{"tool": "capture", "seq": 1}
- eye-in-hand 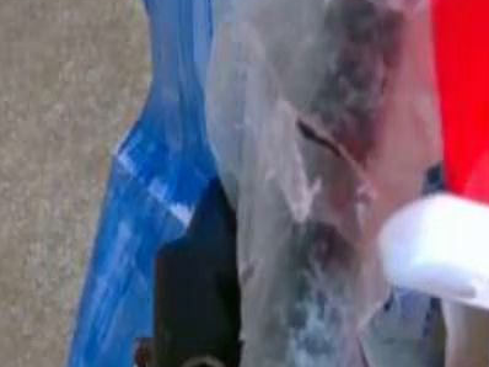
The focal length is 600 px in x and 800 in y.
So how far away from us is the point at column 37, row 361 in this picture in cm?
I'd estimate 39.2 centimetres.

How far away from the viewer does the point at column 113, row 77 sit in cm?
Depth: 44.0 centimetres.

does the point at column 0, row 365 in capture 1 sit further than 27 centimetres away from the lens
yes

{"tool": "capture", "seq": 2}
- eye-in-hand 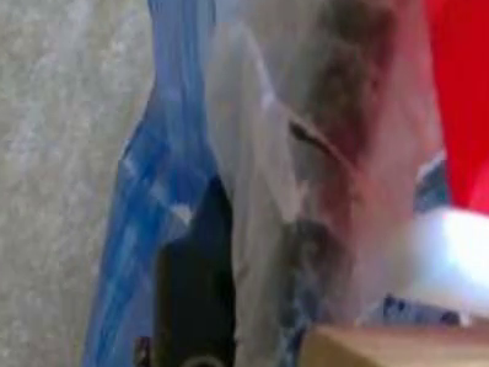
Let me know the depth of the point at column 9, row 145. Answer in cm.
Approximately 42.0 centimetres.

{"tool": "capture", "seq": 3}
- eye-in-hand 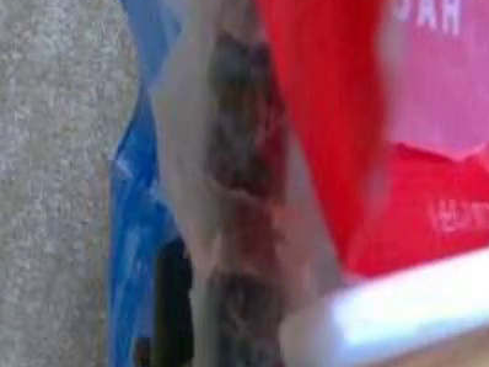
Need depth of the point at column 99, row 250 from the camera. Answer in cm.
Looks like 34.3 centimetres.

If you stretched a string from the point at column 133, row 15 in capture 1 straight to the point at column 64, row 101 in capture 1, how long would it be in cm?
7.3 centimetres or so.

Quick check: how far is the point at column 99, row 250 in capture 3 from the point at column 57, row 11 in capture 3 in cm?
11.8 centimetres or so.

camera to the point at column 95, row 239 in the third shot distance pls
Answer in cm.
Roughly 34.4 centimetres.

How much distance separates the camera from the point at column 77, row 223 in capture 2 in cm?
Looks like 41.5 centimetres.

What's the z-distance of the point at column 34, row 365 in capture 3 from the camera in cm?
Close to 32.7 centimetres.

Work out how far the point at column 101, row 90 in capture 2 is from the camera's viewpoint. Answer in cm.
About 44.1 centimetres from the camera.

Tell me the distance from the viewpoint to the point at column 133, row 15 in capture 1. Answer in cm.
It's roughly 45.3 centimetres from the lens.

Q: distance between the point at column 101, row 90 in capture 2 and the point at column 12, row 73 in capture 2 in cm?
Around 6.7 centimetres.

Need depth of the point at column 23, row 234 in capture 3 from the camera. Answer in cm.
34.1 centimetres.

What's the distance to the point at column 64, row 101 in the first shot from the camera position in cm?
Close to 42.9 centimetres.

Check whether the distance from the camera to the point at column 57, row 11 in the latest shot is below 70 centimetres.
yes

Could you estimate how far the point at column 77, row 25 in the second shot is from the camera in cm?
Maybe 45.0 centimetres.

